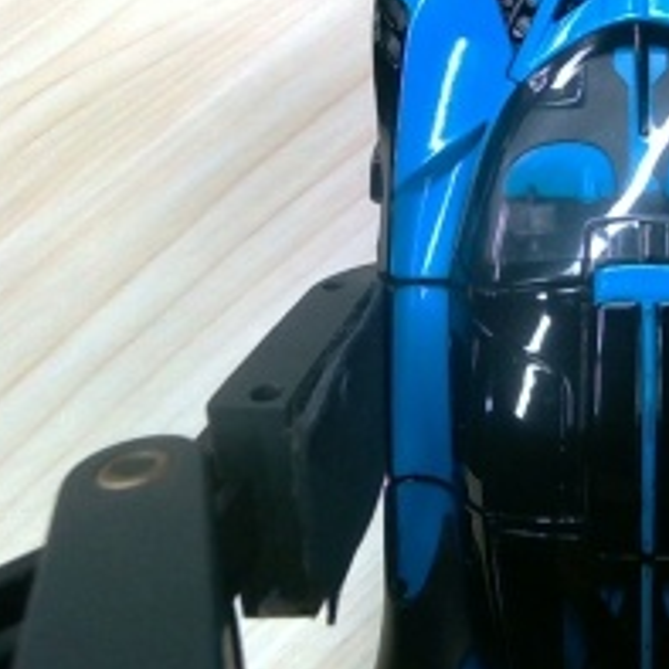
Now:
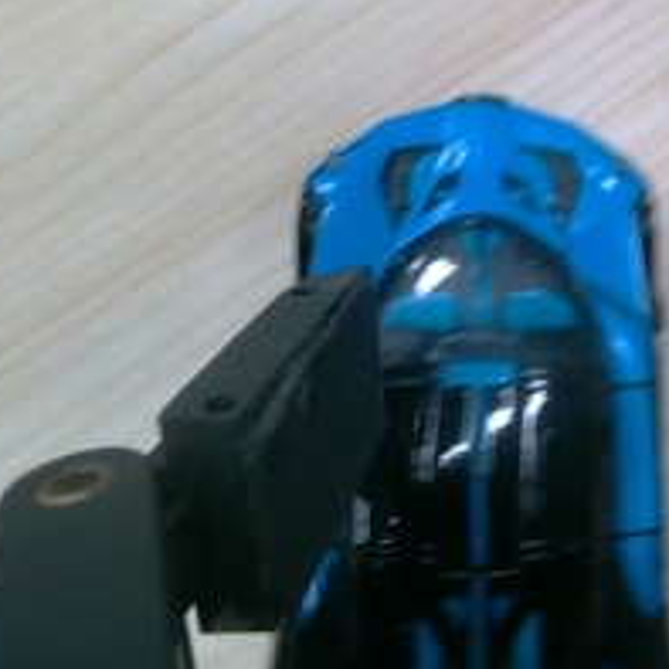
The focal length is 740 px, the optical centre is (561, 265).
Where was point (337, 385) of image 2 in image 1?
on the gripper
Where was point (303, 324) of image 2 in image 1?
on the gripper
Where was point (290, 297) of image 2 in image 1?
on the gripper
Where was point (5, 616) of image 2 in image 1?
on the gripper
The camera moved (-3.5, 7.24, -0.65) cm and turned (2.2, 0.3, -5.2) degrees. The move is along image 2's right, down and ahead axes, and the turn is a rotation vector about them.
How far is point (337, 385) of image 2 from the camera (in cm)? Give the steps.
Match in image 1: it moves with the camera, so can't triangulate
Depth by eye ≈ 8.0 cm
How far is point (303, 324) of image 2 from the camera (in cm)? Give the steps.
Match in image 1: it moves with the camera, so can't triangulate
Depth by eye ≈ 7.9 cm
